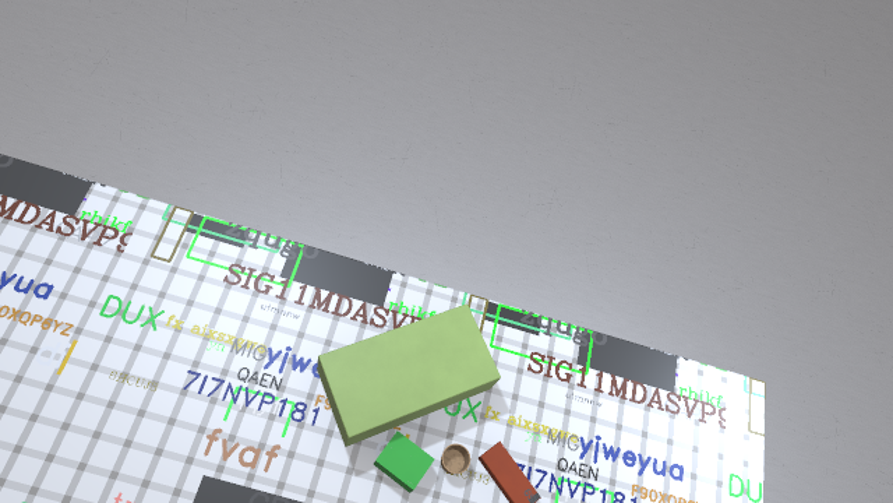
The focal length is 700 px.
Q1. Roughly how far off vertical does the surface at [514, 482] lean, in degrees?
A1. About 90 degrees.

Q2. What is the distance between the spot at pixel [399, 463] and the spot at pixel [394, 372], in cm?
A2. About 9.5 cm.

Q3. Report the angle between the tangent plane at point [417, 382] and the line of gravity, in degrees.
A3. About 90 degrees.

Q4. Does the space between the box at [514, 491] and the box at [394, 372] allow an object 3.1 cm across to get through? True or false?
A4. True.

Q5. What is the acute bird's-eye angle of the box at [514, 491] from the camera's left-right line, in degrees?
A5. About 53 degrees.

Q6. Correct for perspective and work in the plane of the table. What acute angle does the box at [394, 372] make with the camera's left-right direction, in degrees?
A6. About 24 degrees.

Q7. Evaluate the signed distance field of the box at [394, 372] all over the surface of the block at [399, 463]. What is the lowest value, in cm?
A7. About 0.8 cm.

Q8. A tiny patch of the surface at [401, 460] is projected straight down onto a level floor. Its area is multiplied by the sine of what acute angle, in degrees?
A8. About 90 degrees.

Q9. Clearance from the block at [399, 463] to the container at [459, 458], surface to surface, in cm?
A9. About 0.9 cm.

